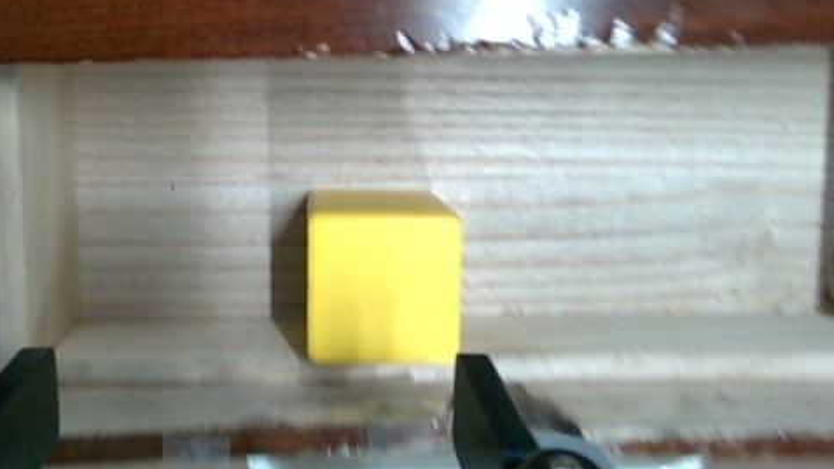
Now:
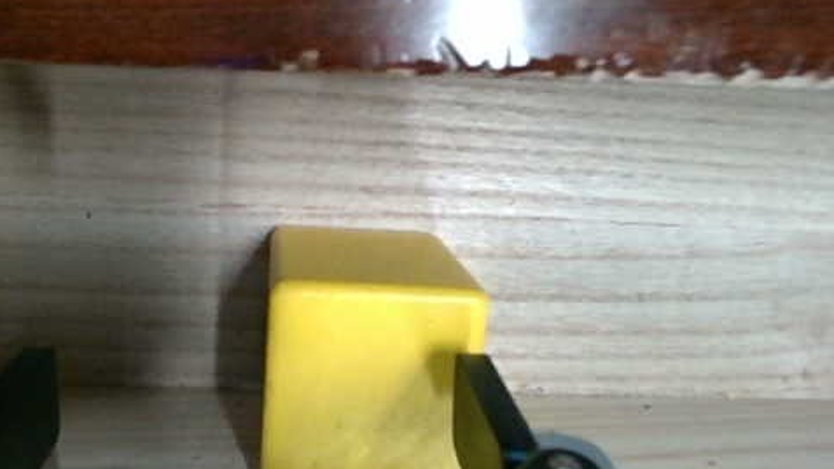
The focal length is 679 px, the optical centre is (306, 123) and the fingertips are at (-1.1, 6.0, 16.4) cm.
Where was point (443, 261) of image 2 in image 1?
[436, 206]
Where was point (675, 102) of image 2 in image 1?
[608, 82]
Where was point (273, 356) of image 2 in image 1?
[312, 269]
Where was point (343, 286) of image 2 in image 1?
[358, 214]
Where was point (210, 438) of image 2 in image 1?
[270, 342]
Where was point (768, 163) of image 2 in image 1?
[686, 125]
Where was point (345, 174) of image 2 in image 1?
[360, 148]
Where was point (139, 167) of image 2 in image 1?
[207, 150]
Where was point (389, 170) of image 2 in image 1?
[392, 144]
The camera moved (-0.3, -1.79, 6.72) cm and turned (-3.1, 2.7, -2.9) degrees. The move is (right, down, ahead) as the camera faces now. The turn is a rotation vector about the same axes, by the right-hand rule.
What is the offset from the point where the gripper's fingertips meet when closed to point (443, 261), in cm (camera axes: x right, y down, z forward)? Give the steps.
Same point in image 1: (436, 206)
Lens distortion: small
Without the rotation = (436, 206) rotated by (3.1, -2.7, 2.9) degrees = (399, 174)
Parallax in y = 174 - 261 = -87 px
Pixels from centre = 174 - 123 = 51 px
Depth = (focal length * move down - pixels from centre * move ahead) / parallax = (679 * (-1.79) - 51 * 6.72) / (-87) = (-1215.41 - 342.72) / (-87) = -1558.13 / (-87) = 17.9 cm
Right of the camera = (x - centre x) * depth / focal length = (443 - 306) * 17.9 / 679 = 3.6 cm
Down from the camera = (y - centre y) * depth / focal length = (261 - 123) * 17.9 / 679 = 3.6 cm
From the fingertips = (right, down, depth) - fingertips = (3.6, 3.6, 17.9) - (-1.1, 6.0, 16.4) = (4.7, -2.4, 1.5) cm
If I closed now, would that point be between the fingertips? no
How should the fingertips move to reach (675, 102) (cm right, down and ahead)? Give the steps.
Same point in image 1: (608, 82)
Lens distortion: small
Without the rotation = (608, 82) rotated by (3.1, -2.7, 2.9) degrees = (574, 60)
Parallax in x = 574 - 675 = -101 px
Pixels from centre = 574 - 306 = 268 px
Depth = (focal length * move right - pixels from centre * move ahead) / parallax = (679 * (-0.3) - 268 * 6.72) / (-101) = (-203.7 - 1800.96) / (-101) = -2004.66 / (-101) = 19.8 cm
Right of the camera = (x - centre x) * depth / focal length = (675 - 306) * 19.8 / 679 = 10.8 cm
Down from the camera = (y - centre y) * depth / focal length = (102 - 123) * 19.8 / 679 = -0.6 cm
From the fingertips = (right, down, depth) - fingertips = (10.8, -0.6, 19.8) - (-1.1, 6.0, 16.4) = (11.9, -6.6, 3.4) cm
If I closed now, would that point be between the fingertips? no
